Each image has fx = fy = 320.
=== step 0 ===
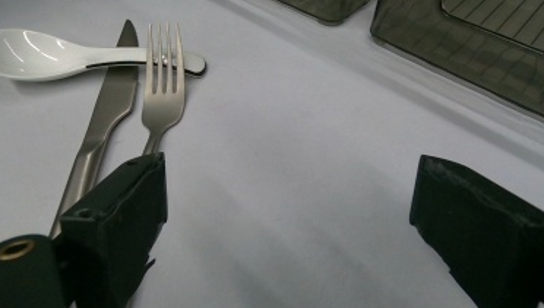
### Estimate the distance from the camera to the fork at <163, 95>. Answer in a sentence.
It's roughly 17.6 cm from the lens.

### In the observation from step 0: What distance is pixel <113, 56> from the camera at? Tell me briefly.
Roughly 18.0 cm from the viewpoint.

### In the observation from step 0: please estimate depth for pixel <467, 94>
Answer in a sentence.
The depth is 17.6 cm.

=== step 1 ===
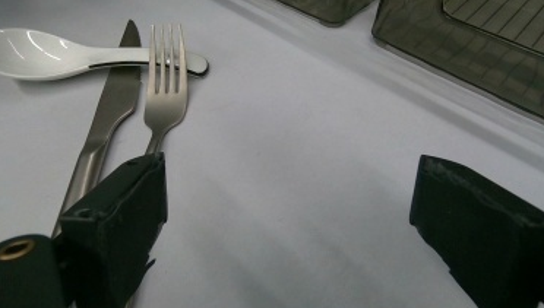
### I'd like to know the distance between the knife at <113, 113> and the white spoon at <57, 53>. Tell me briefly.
Approximately 6.2 cm.

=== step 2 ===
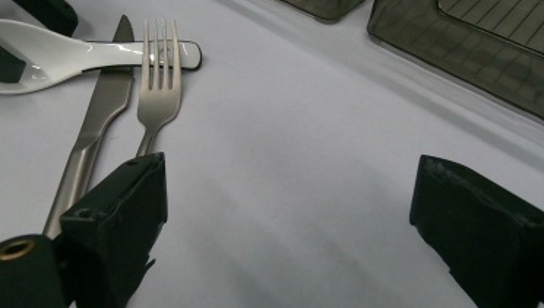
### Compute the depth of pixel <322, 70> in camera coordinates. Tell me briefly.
Around 18.7 cm.

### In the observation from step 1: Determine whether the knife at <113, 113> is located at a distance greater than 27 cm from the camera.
no

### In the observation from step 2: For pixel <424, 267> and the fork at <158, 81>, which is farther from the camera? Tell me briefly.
Looks like the fork at <158, 81>.

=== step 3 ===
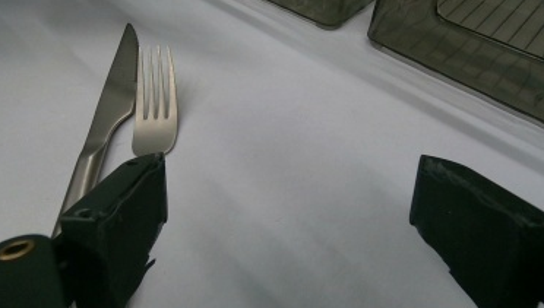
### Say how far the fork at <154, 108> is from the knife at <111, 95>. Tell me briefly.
Approximately 2.9 cm.

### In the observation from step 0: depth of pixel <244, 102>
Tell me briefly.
About 17.5 cm.

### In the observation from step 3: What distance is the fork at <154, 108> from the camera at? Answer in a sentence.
That's 17.5 cm.

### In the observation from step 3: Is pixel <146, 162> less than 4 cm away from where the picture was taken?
no

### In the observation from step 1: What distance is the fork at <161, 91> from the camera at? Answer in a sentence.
That's 17.8 cm.

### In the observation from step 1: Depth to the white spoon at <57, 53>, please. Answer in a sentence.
The depth is 18.6 cm.

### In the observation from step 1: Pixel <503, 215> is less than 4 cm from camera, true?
no

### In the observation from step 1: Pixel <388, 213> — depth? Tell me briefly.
Looks like 13.7 cm.

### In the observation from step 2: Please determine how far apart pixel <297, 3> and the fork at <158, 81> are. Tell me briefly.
Best guess: 11.2 cm.

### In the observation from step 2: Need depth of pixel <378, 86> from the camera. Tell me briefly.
Around 18.0 cm.

